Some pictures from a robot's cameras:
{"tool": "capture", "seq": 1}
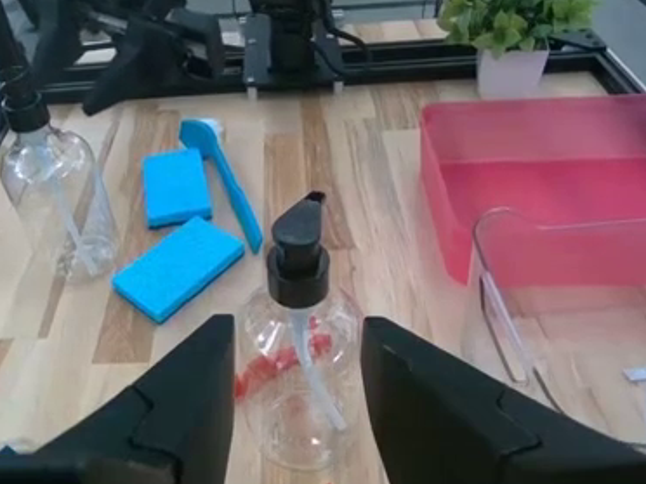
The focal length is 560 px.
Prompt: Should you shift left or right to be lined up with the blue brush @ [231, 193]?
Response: Left.

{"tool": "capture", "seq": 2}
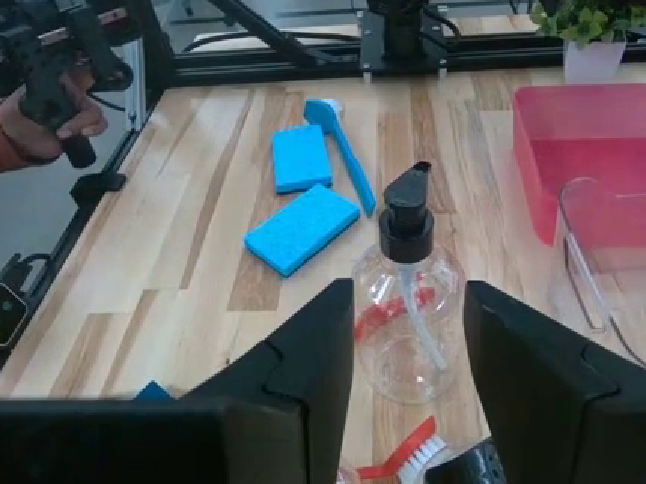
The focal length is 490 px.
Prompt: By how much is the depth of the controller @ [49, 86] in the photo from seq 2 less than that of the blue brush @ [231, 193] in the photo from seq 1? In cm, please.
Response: 14 cm.

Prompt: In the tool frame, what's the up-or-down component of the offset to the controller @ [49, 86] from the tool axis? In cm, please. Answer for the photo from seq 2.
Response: Up: 2 cm.

